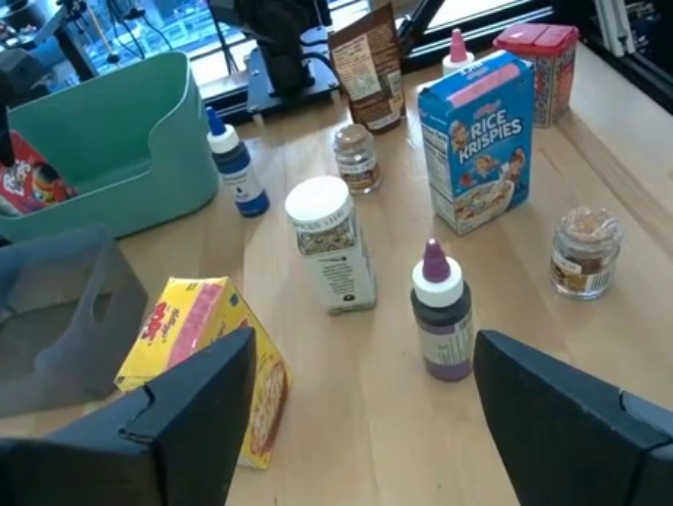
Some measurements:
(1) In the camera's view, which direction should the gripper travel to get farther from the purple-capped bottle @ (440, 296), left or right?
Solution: left
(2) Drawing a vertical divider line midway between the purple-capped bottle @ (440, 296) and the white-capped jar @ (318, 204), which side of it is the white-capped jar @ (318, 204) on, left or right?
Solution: left
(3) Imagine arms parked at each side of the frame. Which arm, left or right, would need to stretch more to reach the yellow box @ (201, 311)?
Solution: right
